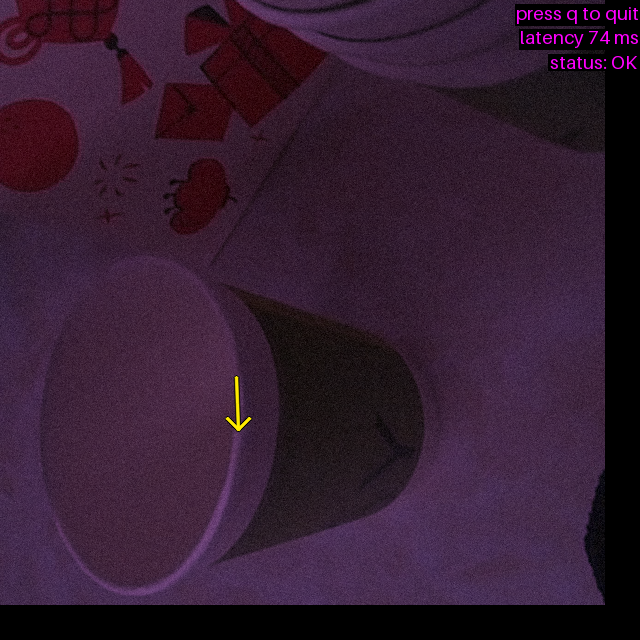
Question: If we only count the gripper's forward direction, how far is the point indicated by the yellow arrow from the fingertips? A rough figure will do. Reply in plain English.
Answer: Ignoring sideways offset, the point indicated by the yellow arrow is ahead of the fingertips along the gripper's pointing direction by 0.06 meters.

